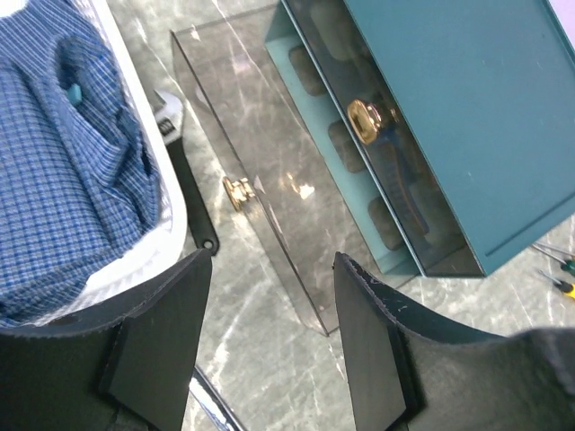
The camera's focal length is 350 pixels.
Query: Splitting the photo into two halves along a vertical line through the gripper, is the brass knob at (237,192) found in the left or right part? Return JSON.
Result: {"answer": "left"}
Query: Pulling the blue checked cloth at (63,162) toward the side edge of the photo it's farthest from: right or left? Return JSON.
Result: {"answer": "right"}
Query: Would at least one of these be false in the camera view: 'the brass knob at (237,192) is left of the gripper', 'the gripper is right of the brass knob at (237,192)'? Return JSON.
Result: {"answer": "no"}
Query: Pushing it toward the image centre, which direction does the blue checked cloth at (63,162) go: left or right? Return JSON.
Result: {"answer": "right"}
